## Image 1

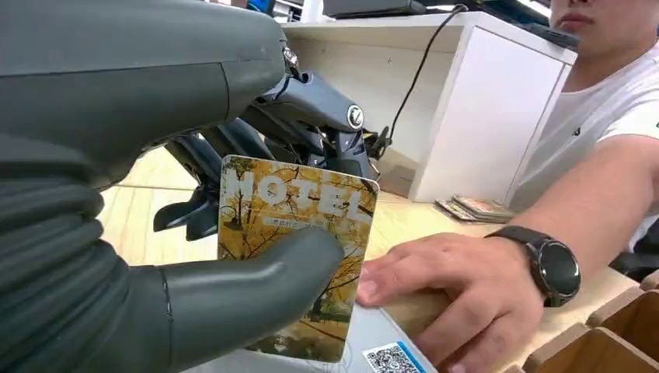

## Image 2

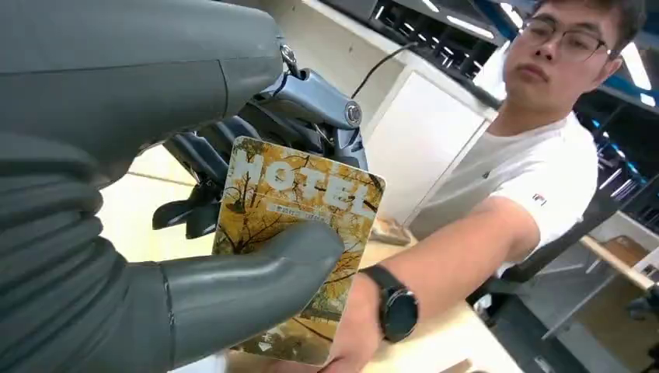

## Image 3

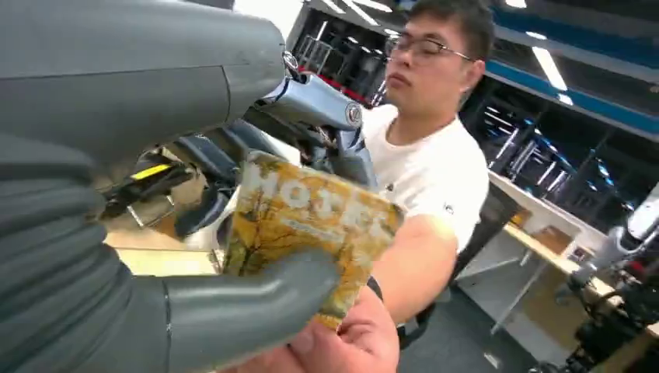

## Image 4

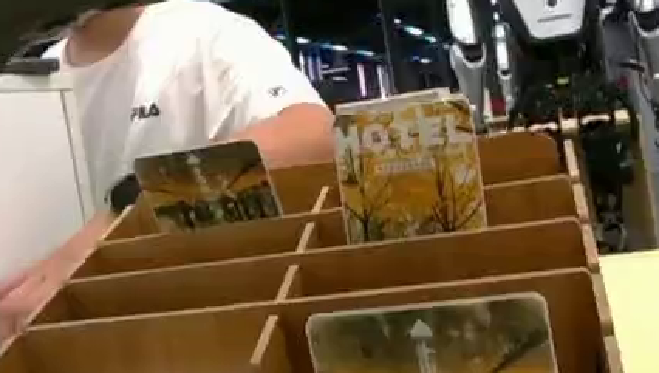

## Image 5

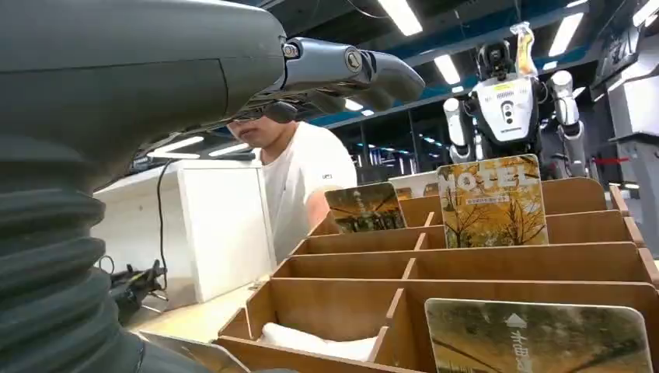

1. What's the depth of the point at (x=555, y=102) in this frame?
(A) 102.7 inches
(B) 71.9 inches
(B) 71.9 inches
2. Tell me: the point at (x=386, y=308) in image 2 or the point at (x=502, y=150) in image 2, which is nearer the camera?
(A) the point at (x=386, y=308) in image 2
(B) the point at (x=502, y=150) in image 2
(A) the point at (x=386, y=308) in image 2
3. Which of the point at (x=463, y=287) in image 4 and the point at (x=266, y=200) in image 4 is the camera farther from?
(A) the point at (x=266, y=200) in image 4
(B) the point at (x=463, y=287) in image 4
(A) the point at (x=266, y=200) in image 4
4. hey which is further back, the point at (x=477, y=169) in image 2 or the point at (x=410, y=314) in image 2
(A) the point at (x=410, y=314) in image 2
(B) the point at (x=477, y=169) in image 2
(B) the point at (x=477, y=169) in image 2
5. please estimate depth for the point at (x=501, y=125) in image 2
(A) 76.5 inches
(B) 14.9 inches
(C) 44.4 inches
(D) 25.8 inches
(D) 25.8 inches
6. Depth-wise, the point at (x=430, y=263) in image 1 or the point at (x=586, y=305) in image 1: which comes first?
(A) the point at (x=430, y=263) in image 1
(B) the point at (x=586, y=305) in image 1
(A) the point at (x=430, y=263) in image 1
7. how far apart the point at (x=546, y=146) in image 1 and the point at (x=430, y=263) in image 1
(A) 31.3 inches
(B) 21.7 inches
(B) 21.7 inches
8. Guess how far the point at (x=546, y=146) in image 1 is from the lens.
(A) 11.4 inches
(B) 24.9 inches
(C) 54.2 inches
(B) 24.9 inches
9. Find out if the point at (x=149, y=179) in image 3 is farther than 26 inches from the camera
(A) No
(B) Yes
(A) No
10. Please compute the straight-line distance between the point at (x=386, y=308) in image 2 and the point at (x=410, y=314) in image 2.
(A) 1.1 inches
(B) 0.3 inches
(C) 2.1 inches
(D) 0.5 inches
(A) 1.1 inches
